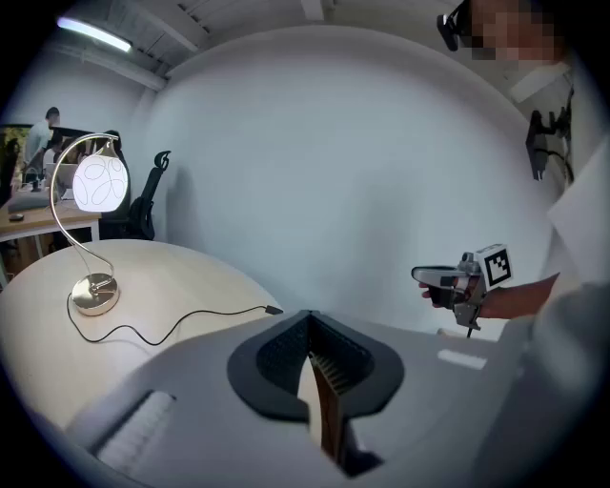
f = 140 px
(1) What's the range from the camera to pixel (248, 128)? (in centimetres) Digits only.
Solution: 81.4
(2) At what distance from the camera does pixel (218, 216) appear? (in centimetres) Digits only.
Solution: 96.1
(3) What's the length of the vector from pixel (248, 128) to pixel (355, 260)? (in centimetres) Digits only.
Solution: 113.9
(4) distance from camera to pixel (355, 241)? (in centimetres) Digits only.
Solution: 77.8
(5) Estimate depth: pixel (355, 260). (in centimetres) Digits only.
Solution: 79.0
